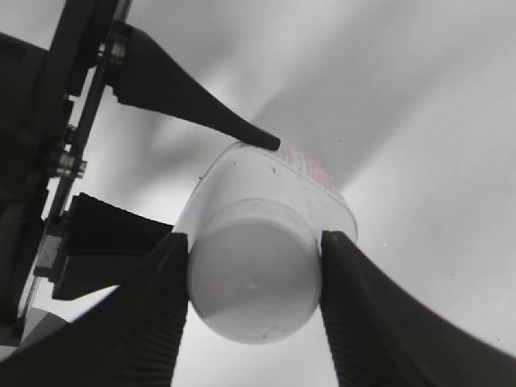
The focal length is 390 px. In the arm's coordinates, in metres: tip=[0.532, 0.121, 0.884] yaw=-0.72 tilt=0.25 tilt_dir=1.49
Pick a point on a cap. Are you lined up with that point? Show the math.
Cap: at (254, 278)
Going straight down, the gripper lands at: (256, 262)
Offset right in the picture ≈ 0.002 m
Offset up in the picture ≈ 0.001 m
Picture right, in the arm's axes = (cos(yaw), sin(yaw)) = (cos(-0.72), sin(-0.72)) = (0.752, -0.659)
Picture up, in the arm's axes = (-sin(yaw), cos(yaw)) = (0.659, 0.752)
Move = offset right * picture right + offset up * picture up = 0.002 * (0.752, -0.659) + 0.001 * (0.659, 0.752) = (0.002, -0.001) m
Goal = tip + move = (0.532, 0.121) + (0.002, -0.001) = (0.534, 0.120) m
Distance to move = sqrt(0.002^2 + (-0.001)^2) = 0.002 m
Lined up (within 0.02 m)? 0.002 < 0.02, so yes
